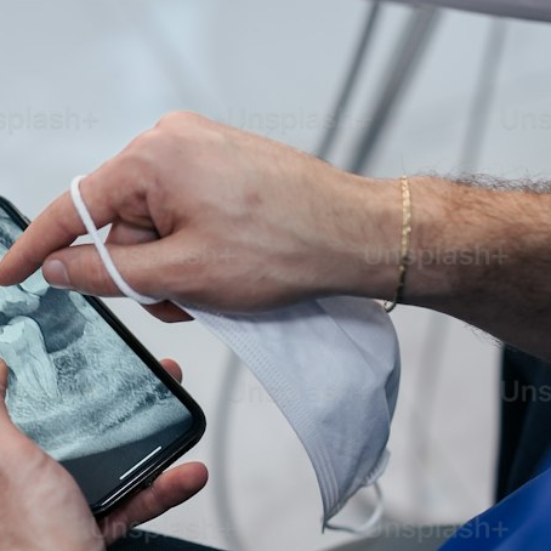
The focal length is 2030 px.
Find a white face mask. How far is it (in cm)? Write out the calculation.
Location: (308, 373)
Opposite edges: (75, 180), (385, 442)
Size in the image = √((385 - 75)² + (442 - 180)²) = 406 px
True size ≈ 16.9 cm
Depth = focal length × true size / size in the image = 2030 × 16.9 / 406 = 84.5 cm
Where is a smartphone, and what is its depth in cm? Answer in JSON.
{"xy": [40, 351], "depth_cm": 88.0}
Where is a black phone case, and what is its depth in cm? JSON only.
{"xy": [91, 300], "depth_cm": 89.7}
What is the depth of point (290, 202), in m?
0.826
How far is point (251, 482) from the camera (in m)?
1.233
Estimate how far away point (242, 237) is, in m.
0.819
